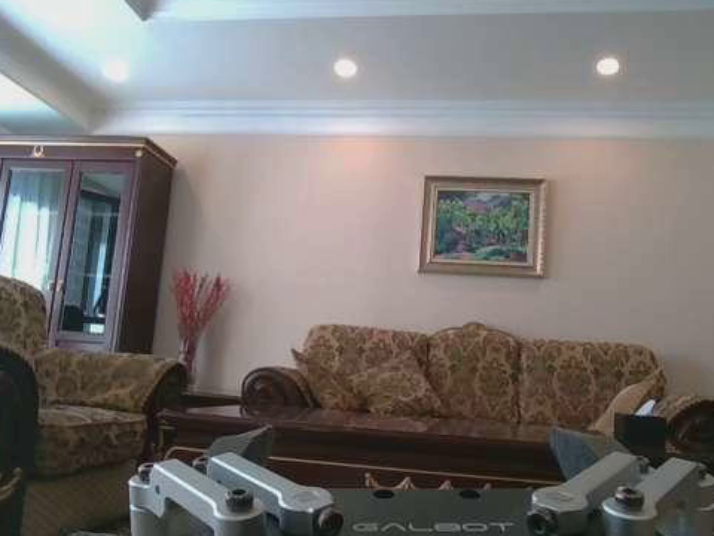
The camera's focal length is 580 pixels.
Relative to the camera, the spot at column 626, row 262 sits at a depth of 3.5 meters.
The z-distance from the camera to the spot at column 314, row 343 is 3.5 meters.
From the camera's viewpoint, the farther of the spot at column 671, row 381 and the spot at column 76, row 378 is the spot at column 671, row 381.
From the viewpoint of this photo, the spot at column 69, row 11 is 3.3 meters away.
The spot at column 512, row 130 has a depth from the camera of 3.8 meters.
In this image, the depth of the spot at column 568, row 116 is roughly 3.8 meters.
